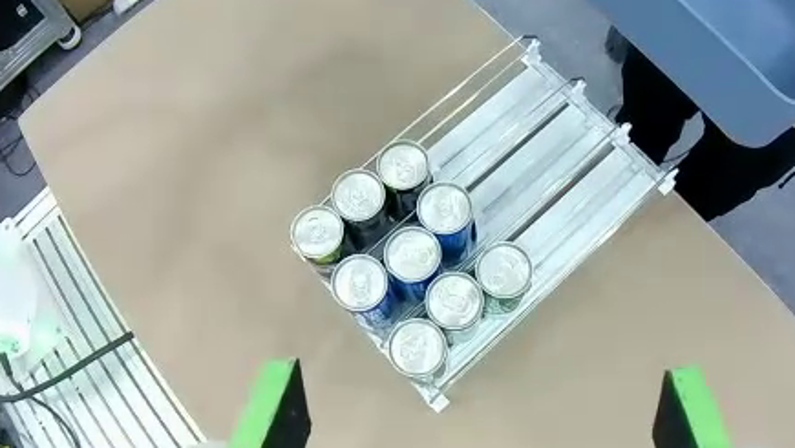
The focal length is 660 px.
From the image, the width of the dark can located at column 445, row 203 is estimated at 4 cm.
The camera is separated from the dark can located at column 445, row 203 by 61 cm.
